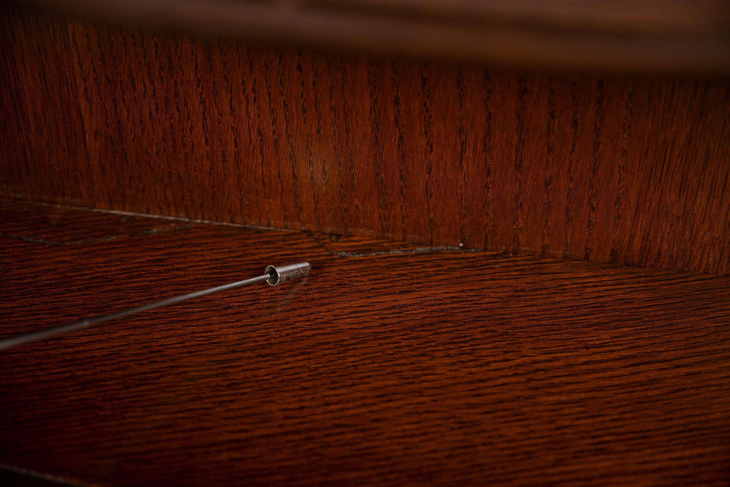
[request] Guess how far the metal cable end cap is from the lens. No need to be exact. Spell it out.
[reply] eight inches
